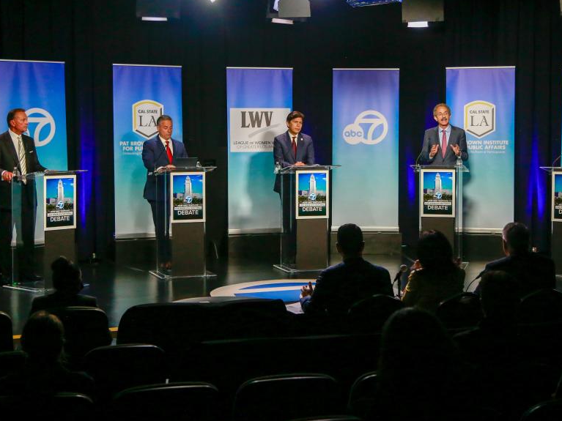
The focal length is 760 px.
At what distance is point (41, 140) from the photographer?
943 centimetres

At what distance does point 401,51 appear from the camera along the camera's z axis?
438 inches

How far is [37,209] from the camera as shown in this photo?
8808 mm

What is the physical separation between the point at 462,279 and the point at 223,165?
6470mm

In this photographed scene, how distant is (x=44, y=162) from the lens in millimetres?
9448

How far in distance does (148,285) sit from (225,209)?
9.13 ft

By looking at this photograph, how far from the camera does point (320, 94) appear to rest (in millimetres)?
11069

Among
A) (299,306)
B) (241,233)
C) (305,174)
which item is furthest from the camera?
(241,233)

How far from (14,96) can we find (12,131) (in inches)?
35.3

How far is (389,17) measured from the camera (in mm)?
11075

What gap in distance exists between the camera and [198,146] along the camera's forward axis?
10655 mm

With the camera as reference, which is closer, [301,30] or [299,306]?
[299,306]

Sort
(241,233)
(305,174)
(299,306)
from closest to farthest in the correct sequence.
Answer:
(299,306) → (305,174) → (241,233)

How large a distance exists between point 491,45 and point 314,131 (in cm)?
282

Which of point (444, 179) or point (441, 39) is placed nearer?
point (444, 179)

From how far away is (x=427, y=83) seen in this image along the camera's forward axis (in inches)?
438

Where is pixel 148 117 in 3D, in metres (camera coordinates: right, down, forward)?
(-1.73, -1.21, 10.02)

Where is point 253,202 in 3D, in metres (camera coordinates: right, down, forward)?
(-0.37, -0.11, 10.49)

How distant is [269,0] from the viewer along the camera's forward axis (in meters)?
10.1

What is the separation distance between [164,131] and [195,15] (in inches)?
84.9

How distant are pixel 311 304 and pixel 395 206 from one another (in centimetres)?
615

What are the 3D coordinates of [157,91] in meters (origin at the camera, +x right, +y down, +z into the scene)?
(-1.63, -1.56, 10.10)
